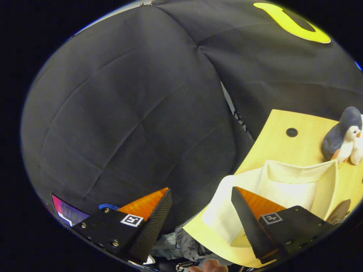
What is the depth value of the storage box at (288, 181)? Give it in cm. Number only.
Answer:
23.1
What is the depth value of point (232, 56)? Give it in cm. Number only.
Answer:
47.4
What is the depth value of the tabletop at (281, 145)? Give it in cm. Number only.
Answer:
36.9
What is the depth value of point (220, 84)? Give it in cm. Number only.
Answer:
67.1
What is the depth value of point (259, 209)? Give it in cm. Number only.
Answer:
7.2
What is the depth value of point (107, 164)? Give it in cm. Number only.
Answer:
50.3
